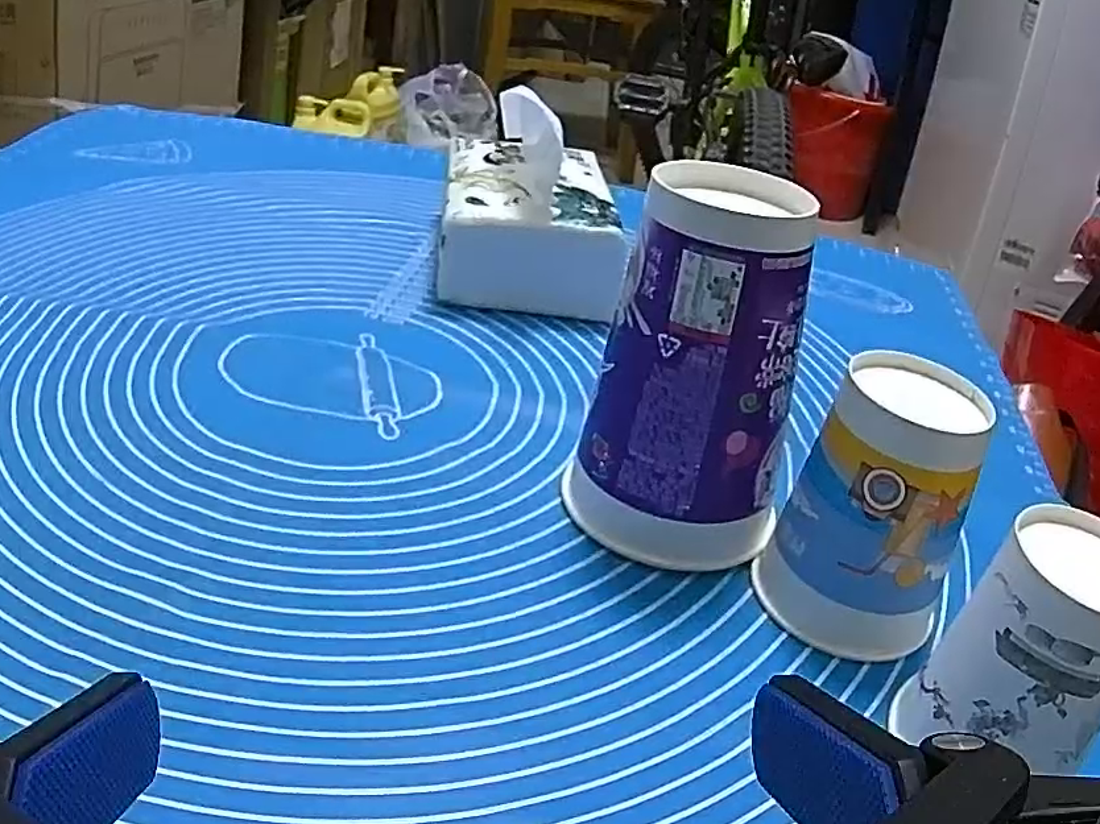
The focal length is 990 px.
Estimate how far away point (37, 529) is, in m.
0.31
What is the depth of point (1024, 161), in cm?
129.4
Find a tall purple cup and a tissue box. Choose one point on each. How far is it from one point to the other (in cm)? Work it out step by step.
Tall purple cup: pixel (694, 377), depth ≈ 30.3 cm
Tissue box: pixel (528, 227), depth ≈ 46.1 cm
Difference in the image plane ≈ 9.5 cm
Depth difference = 46.1 - 30.3 = 15.8 cm
Total distance = √(difference in the image plane² + depth difference²) = √(9.5² + 15.8²) = 18.4 cm
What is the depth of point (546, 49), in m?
2.26
